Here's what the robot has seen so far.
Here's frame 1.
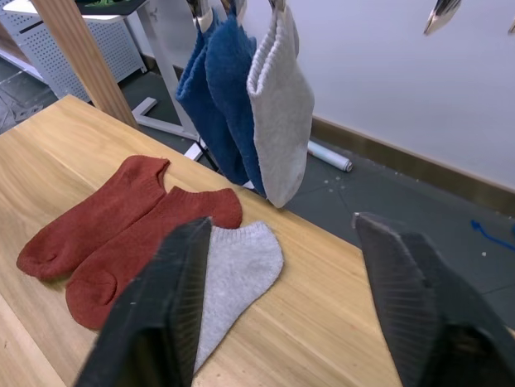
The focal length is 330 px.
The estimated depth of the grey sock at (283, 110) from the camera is 261 millimetres.
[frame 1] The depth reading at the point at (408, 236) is 76 millimetres.
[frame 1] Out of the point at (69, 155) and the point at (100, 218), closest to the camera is the point at (100, 218).
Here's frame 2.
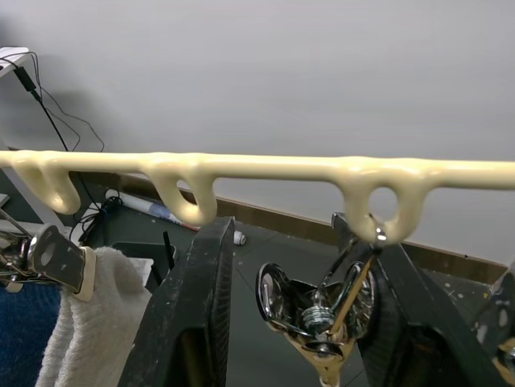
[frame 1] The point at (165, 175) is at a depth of 401 millimetres.
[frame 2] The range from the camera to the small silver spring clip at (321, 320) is 78 millimetres.
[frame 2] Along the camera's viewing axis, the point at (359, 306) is 73 millimetres out.
